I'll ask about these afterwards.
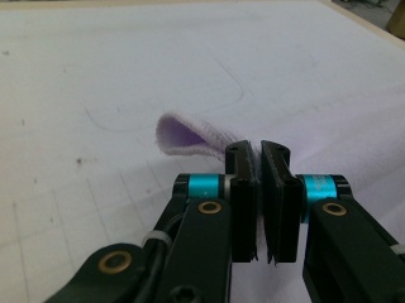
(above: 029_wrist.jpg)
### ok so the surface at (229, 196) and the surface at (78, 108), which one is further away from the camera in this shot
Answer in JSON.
{"estimate": "surface at (78, 108)"}

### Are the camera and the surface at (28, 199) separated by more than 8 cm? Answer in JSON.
{"estimate": true}

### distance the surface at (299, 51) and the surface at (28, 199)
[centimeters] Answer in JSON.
{"estimate_cm": 33.5}

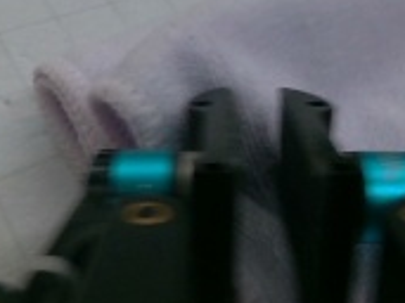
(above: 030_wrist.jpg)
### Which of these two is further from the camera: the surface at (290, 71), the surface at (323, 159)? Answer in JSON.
{"estimate": "surface at (290, 71)"}

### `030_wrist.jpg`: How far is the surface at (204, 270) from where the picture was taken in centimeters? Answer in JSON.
{"estimate_cm": 8.0}

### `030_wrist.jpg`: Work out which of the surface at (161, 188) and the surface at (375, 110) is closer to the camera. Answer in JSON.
{"estimate": "surface at (161, 188)"}

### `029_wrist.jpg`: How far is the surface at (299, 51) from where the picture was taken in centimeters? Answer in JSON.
{"estimate_cm": 35.2}

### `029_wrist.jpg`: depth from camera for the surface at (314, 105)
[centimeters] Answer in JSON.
{"estimate_cm": 27.2}

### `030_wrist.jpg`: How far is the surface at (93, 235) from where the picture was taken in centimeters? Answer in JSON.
{"estimate_cm": 6.8}

